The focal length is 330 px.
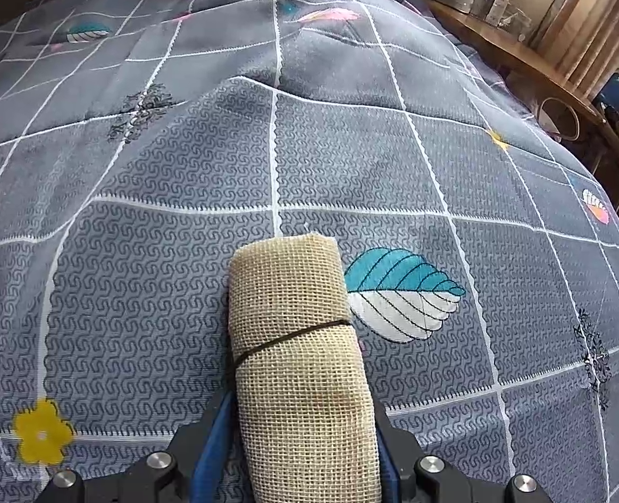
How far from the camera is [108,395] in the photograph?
0.333 ft

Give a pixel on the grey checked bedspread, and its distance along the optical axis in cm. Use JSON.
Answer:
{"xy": [169, 261], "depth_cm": 13.9}

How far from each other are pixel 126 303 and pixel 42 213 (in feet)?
0.29

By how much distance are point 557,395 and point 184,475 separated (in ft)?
0.65

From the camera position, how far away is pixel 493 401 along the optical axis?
0.13m

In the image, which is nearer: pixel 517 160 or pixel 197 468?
pixel 197 468

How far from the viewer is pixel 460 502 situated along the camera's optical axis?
5.3cm

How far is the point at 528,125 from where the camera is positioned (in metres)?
0.34

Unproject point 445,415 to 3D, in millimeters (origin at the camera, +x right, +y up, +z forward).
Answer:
(62, -70, 124)

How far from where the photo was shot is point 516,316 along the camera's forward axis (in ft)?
0.53

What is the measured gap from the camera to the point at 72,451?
0.08 m

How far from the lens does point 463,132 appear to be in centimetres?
24.9

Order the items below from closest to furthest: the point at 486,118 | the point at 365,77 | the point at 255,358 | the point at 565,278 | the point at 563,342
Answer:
the point at 255,358 → the point at 563,342 → the point at 565,278 → the point at 365,77 → the point at 486,118

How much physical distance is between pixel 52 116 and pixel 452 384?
1.090ft

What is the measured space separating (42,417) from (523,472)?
230mm

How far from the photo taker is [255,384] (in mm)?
95

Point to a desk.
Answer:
(536, 65)

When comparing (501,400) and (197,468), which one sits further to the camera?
(501,400)

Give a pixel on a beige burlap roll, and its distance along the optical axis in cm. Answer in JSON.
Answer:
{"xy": [302, 378], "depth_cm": 9.2}

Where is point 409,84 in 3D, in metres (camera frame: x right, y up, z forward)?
(0.091, 0.157, 0.263)
